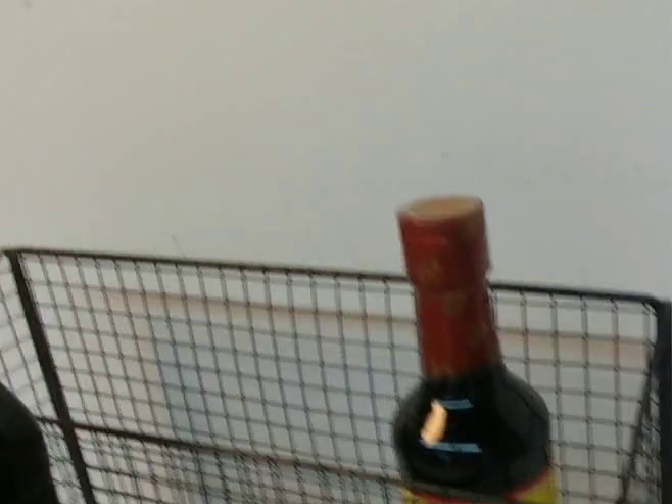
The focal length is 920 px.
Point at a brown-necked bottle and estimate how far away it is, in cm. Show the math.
Location: (472, 430)
Opposite edges: (401, 402), (530, 386)
Size in pixels = sqrt((530 - 401)^2 + (402 - 386)^2) = 130 px
Physical size ≈ 4.9 cm
Distance from the camera = focal length * physical size / size in pixels = 920 * 4.9 / 130 = 34.7 cm
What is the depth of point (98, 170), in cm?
50.8
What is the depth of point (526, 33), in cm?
37.9
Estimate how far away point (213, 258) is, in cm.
50.3
